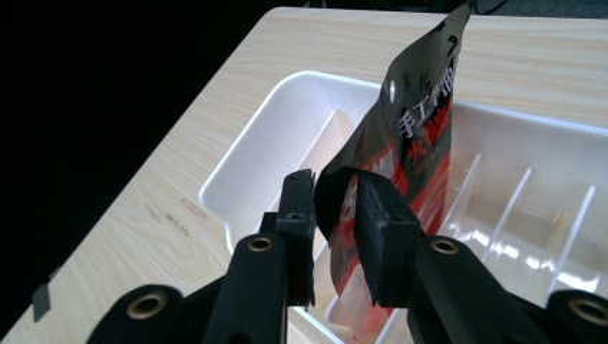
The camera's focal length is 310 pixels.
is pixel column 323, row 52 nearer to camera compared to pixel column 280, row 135 No
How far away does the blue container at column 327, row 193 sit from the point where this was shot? I can't find the blue container in this picture.
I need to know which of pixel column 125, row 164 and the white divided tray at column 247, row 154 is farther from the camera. Pixel column 125, row 164 is more distant.
